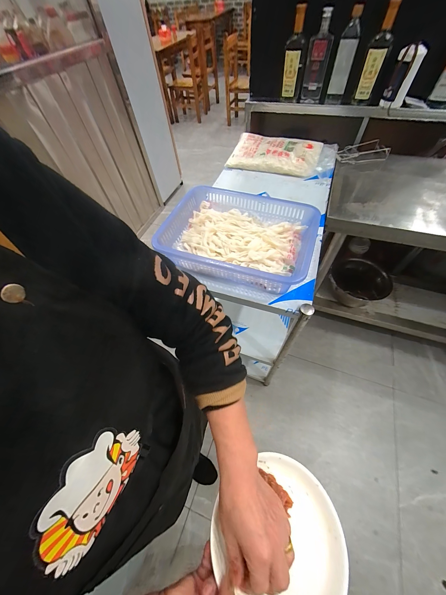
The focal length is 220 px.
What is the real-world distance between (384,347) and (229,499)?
132.2cm

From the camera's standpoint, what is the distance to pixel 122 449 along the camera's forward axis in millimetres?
181

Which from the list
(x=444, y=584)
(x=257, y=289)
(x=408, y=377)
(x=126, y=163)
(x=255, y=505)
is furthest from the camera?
(x=126, y=163)

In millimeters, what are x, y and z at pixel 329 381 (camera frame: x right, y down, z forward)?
(573, 447, 1166)

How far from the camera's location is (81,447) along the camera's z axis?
149 mm

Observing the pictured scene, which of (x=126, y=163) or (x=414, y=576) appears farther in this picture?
(x=126, y=163)

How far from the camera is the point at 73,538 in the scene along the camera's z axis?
152 millimetres

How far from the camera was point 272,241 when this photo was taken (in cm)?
60.8

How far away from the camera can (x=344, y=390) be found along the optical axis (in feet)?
3.730

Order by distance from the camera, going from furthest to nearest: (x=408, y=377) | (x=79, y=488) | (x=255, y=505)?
(x=408, y=377), (x=255, y=505), (x=79, y=488)

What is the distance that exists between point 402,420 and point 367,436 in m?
0.207

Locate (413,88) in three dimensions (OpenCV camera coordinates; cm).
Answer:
(66.7, -73.1, 76.2)

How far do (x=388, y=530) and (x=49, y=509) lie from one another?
133.5cm

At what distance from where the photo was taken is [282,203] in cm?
62.9

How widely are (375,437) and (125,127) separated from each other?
234.1 cm

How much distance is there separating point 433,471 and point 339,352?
590mm

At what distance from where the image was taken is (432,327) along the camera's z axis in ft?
3.621

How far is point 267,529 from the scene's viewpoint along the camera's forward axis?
0.839ft

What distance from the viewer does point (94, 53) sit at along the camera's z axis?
1264 millimetres

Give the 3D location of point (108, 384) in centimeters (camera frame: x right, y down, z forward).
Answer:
(-9.3, 7.0, 17.6)

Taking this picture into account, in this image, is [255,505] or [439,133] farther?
[439,133]

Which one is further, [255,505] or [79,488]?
[255,505]

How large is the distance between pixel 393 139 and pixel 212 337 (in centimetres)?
118.8
